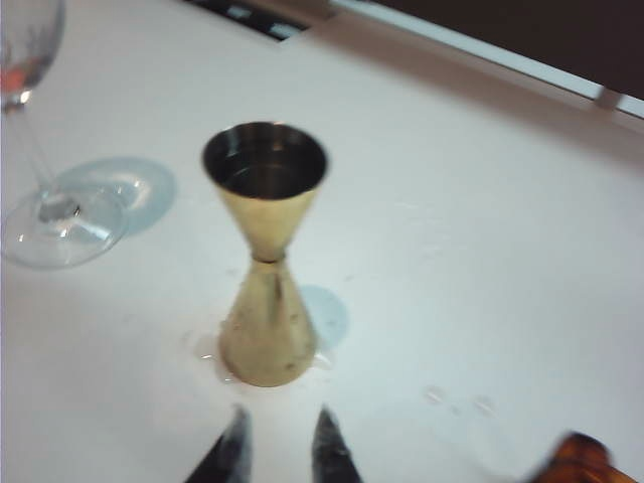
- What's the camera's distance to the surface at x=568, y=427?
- 9.1 inches.
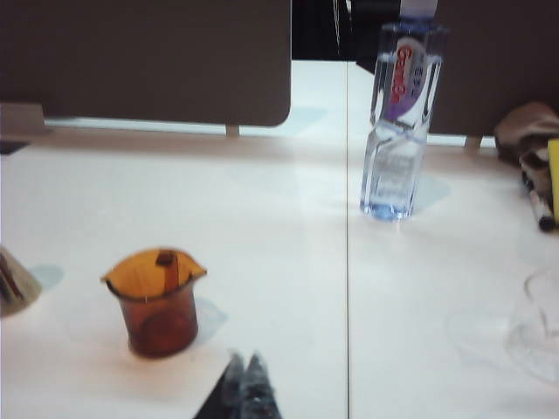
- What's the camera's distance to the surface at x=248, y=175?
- 22.0 inches.
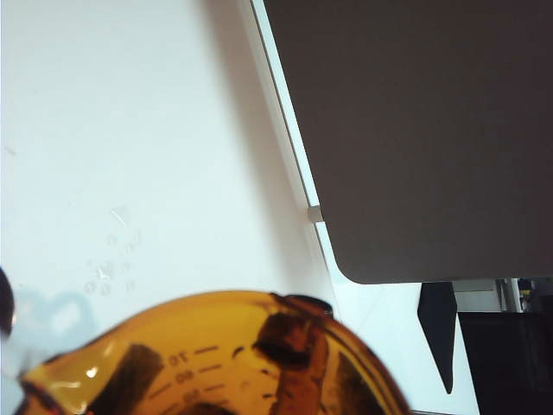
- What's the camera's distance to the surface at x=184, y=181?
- 13.7 inches.
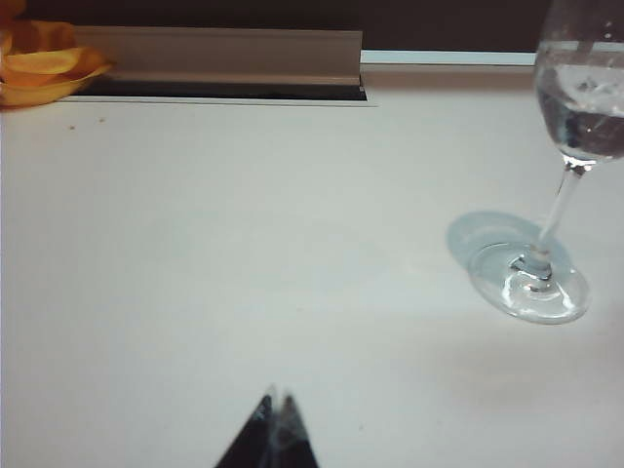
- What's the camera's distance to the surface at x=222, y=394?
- 9.1 inches.
